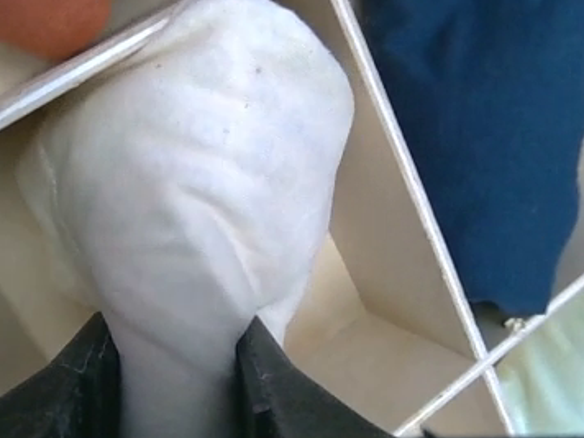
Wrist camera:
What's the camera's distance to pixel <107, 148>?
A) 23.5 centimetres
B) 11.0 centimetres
B)
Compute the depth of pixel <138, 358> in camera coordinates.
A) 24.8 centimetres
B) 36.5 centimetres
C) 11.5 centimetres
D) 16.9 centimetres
C)
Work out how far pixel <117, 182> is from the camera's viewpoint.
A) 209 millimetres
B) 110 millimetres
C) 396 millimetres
B)
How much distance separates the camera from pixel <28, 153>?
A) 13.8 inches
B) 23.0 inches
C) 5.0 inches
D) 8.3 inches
C)
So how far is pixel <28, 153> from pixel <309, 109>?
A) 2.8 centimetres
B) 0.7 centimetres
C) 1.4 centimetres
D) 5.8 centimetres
D)
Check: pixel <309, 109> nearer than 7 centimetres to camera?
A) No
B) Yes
A)
